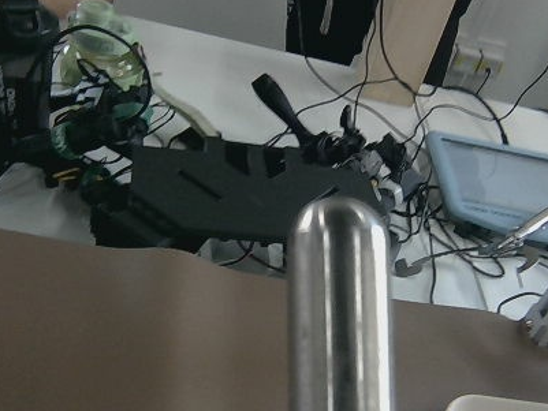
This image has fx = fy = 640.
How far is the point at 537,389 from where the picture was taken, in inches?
About 19.9 in
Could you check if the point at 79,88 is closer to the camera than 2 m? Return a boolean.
True
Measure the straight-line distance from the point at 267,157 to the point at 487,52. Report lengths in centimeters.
About 200.9 cm
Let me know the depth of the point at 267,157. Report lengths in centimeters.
About 65.2 cm
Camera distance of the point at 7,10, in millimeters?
About 639 mm
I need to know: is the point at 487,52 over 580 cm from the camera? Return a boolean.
False
